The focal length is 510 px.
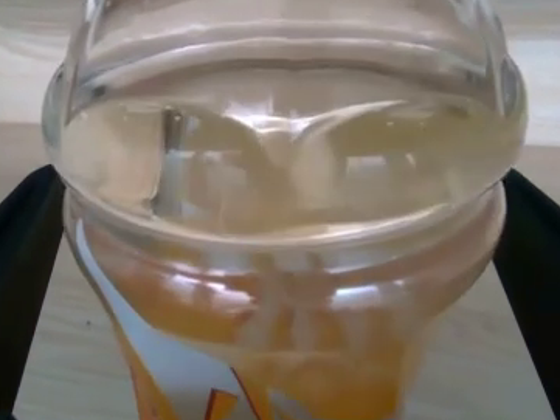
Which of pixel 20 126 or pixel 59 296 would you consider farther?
pixel 20 126

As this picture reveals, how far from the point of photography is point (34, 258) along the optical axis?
0.093m

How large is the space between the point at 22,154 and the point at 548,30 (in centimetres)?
45.6

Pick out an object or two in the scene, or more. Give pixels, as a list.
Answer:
- bottle [283,227]

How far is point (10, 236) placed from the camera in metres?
0.088

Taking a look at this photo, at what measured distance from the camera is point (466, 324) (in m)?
0.273

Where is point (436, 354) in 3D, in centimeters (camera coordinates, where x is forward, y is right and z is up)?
(25.6, 7.5, -7.0)

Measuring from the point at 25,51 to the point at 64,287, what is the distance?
12.07 inches

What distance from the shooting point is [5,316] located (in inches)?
3.17

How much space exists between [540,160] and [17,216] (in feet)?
1.392

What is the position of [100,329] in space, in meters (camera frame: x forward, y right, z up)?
(0.268, -0.097, -0.064)

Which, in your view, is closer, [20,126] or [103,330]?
[103,330]

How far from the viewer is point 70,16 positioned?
1.502 feet

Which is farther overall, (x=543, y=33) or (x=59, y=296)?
(x=543, y=33)

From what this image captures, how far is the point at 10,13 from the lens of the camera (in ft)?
1.526

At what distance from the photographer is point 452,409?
0.760 feet

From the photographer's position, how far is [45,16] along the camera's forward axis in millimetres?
462

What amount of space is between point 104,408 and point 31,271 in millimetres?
161
